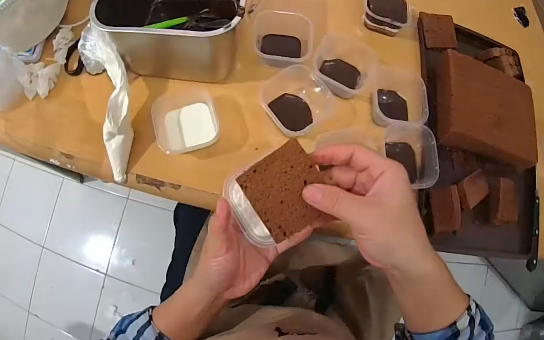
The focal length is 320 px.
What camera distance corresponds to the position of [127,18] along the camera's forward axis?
0.408 metres

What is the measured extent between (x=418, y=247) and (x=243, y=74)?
1.024ft

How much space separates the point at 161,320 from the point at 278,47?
0.383 m

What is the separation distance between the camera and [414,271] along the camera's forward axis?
231 millimetres

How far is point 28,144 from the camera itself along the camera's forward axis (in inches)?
14.75

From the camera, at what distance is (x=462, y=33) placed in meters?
0.446

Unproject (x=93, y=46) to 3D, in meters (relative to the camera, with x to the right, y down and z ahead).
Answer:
(-0.227, -0.158, 0.346)

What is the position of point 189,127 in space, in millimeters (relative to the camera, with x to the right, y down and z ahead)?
(-103, -53, 395)

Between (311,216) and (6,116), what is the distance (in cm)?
48.5

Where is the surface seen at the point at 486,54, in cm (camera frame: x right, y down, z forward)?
(34.5, -16.2, 39.9)

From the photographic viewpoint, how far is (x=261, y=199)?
253mm

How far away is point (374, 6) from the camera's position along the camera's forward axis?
0.420 metres

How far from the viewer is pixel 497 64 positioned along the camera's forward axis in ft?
1.269

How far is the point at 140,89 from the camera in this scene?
0.404 meters

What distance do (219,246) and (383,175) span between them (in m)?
0.152

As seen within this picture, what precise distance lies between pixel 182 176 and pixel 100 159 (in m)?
0.114

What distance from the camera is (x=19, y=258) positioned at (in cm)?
94.8
